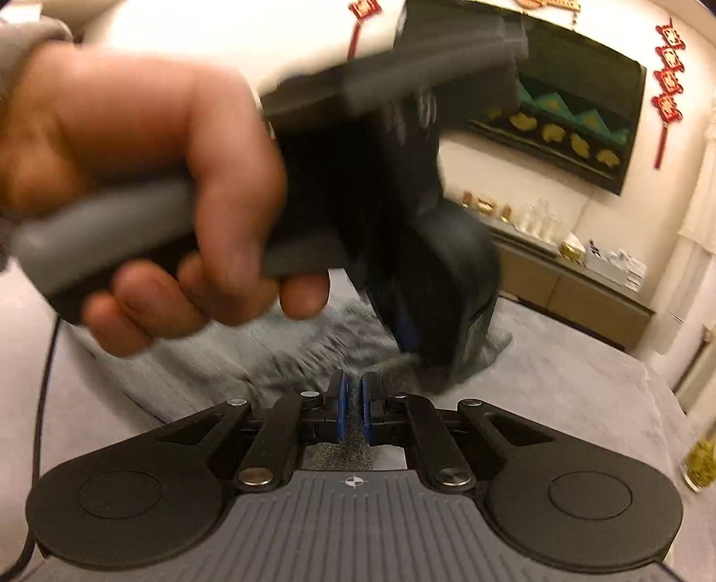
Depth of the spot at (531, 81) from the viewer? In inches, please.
Estimated at 52.8 inches.
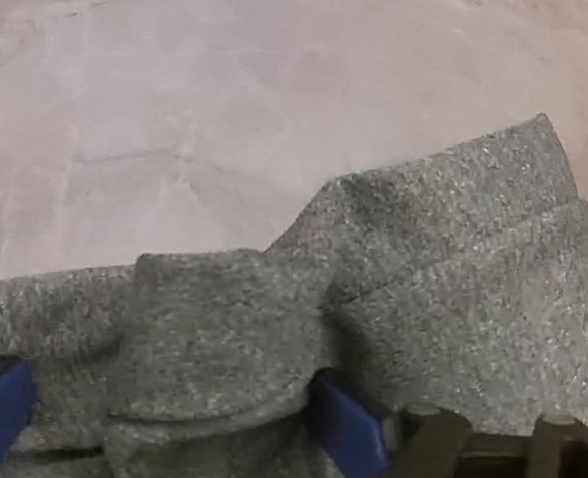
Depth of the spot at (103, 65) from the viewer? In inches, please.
Estimated at 9.3 inches.
